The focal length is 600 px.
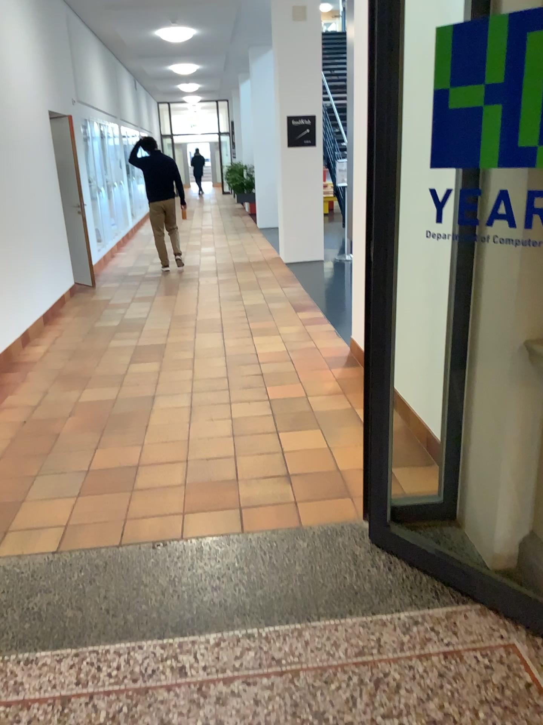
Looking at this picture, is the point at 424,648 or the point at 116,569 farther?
the point at 116,569

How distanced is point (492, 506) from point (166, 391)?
2.47m

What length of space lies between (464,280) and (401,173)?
1.08m

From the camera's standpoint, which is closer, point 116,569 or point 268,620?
point 268,620

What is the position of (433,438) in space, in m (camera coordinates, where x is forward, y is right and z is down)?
(3.22, 0.87, 0.45)

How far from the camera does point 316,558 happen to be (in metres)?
2.34

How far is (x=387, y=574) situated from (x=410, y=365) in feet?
4.67

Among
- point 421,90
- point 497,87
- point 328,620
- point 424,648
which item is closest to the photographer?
point 497,87

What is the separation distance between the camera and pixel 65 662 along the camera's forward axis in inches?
74.1

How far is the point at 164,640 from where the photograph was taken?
196cm

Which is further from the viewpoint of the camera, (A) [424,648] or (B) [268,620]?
(B) [268,620]

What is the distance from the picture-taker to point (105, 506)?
2.74m

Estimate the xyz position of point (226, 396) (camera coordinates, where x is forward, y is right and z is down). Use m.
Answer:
(3.97, -0.29, 0.28)

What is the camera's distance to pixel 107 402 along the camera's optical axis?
3.98 meters

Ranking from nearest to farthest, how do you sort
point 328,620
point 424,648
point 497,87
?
point 497,87
point 424,648
point 328,620

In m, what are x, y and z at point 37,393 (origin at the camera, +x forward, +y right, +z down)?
(4.19, -1.62, 0.27)

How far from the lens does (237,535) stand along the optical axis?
250 centimetres

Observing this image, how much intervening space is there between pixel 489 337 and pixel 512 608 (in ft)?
2.95

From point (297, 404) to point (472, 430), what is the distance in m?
1.57

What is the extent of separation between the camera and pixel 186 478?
116 inches

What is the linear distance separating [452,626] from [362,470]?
0.64m

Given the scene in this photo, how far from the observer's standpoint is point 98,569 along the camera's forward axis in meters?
2.33

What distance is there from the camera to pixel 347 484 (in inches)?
112
